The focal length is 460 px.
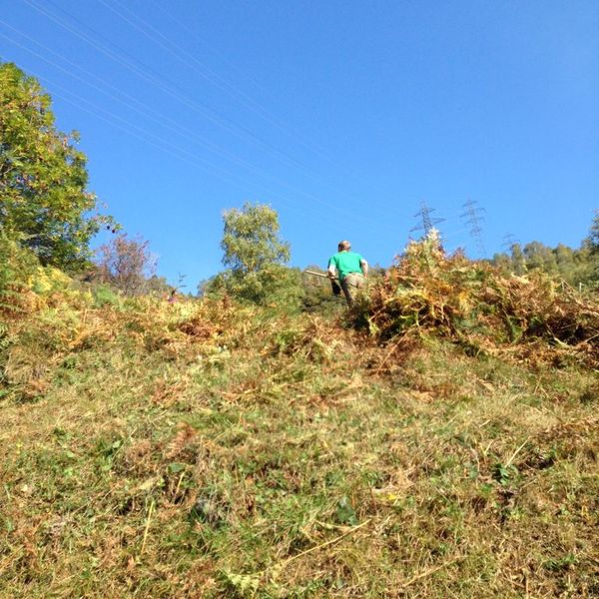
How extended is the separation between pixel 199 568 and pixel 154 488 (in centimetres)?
75

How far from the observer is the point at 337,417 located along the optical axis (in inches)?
151

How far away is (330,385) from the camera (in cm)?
438

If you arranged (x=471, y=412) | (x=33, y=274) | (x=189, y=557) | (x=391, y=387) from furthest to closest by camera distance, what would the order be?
(x=33, y=274), (x=391, y=387), (x=471, y=412), (x=189, y=557)

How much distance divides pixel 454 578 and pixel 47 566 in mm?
2375

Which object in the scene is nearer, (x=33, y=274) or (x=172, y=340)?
(x=172, y=340)

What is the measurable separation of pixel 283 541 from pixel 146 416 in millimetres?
1764

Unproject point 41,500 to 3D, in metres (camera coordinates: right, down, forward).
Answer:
(-1.78, 1.39, 3.17)

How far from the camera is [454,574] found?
2.54 metres

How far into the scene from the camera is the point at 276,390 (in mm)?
4195

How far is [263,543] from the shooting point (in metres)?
2.71

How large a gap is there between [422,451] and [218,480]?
1463 millimetres

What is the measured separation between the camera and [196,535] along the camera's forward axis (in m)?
2.83

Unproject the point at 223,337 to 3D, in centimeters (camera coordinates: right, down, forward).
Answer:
(-93, 47, 561)

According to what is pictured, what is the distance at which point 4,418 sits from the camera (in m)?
4.04

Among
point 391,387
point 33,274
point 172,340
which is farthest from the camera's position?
point 33,274

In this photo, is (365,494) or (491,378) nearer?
(365,494)

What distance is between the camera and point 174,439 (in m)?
3.48

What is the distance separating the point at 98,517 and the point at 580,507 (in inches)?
122

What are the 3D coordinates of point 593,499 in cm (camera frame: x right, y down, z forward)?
(184, 125, 286)

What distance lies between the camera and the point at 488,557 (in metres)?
2.60

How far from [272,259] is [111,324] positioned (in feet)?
105

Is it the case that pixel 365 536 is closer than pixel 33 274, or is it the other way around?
pixel 365 536
